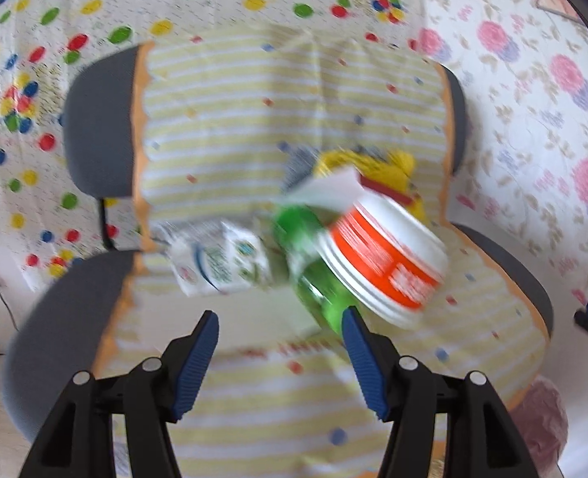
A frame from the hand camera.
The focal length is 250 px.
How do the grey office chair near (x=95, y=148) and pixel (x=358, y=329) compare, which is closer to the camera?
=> Pixel (x=358, y=329).
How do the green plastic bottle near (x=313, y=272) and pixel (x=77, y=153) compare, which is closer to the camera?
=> The green plastic bottle near (x=313, y=272).
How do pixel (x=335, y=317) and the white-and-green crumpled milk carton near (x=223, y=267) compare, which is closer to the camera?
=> Pixel (x=335, y=317).
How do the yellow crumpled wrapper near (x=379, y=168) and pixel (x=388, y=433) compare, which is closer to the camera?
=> Pixel (x=388, y=433).
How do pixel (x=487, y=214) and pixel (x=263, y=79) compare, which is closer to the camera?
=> Pixel (x=263, y=79).
